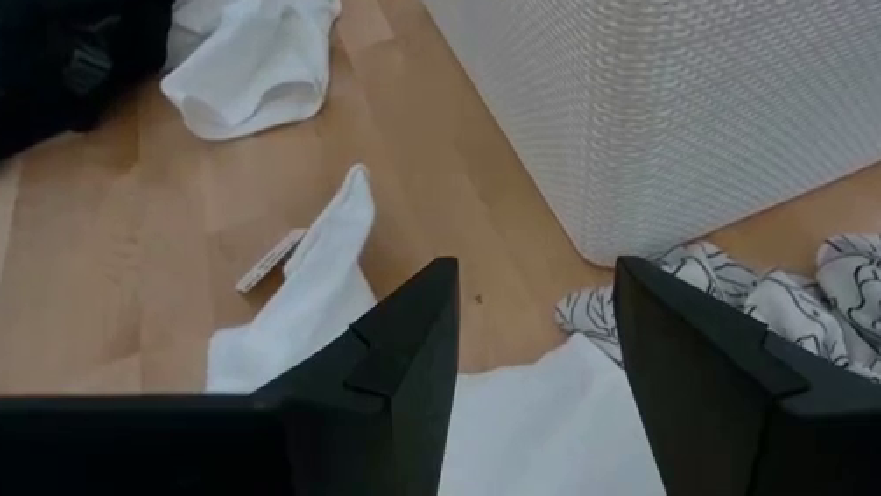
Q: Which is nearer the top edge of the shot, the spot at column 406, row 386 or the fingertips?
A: The fingertips are closer to the top edge than the spot at column 406, row 386.
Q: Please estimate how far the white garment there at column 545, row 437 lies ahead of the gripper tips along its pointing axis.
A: 0.100 m along the approach axis.
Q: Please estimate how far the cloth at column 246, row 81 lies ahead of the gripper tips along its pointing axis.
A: 0.348 m along the approach axis.
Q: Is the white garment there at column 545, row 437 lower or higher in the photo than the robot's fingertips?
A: In the photo, the white garment there at column 545, row 437 appears lower than the robot's fingertips.
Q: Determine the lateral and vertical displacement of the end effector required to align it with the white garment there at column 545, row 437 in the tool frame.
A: Go 0.015 m right and 0.137 m down.
